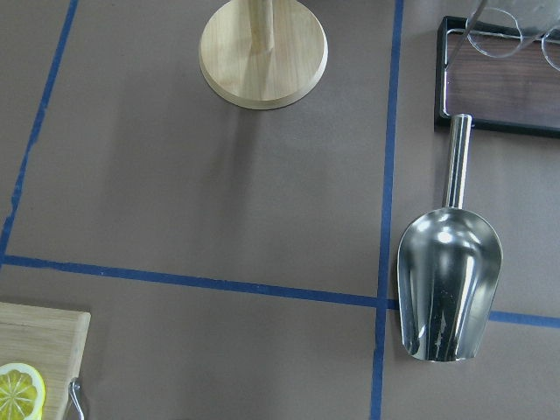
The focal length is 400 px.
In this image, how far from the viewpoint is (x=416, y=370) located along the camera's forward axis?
0.395m

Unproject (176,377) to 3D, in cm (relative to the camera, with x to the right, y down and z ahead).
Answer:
(-10.2, 16.5, 39.5)

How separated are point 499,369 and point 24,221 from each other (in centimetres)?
51.2

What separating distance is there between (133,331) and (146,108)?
24.6 cm

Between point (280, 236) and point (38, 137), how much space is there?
0.298 metres

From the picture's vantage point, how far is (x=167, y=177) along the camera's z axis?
0.446 metres

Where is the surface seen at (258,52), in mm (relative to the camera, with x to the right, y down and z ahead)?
(-26, -181, 471)

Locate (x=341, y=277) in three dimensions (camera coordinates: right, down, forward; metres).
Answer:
(0.063, 0.071, 0.418)

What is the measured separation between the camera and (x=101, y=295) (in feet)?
1.361

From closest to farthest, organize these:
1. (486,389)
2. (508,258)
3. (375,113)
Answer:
(486,389) → (508,258) → (375,113)

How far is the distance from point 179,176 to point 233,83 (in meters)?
0.123

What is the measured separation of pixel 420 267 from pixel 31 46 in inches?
20.22

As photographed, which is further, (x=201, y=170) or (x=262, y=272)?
(x=201, y=170)

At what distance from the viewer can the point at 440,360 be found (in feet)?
1.255

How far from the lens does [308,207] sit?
43.6 cm

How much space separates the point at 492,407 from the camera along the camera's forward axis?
0.386 m

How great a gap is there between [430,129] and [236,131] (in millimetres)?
219

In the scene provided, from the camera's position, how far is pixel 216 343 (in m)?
0.403

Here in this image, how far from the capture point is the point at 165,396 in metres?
0.391

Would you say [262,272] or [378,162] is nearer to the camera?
[262,272]

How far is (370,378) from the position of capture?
394 millimetres

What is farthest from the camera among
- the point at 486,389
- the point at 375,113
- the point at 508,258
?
the point at 375,113

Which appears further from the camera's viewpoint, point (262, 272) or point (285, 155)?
point (285, 155)
